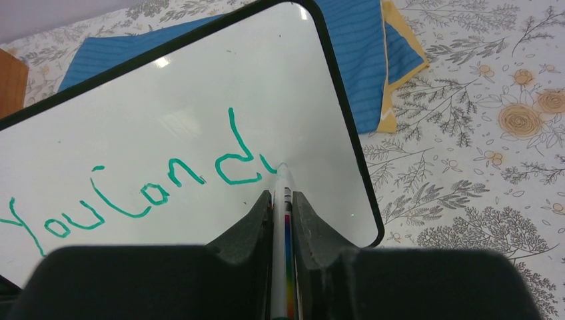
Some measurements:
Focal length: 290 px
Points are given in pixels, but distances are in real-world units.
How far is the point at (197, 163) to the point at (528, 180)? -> About 31.0cm.
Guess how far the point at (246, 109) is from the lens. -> Approximately 17.6cm.
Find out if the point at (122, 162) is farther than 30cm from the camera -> No.
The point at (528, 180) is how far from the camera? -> Maybe 28.0cm.
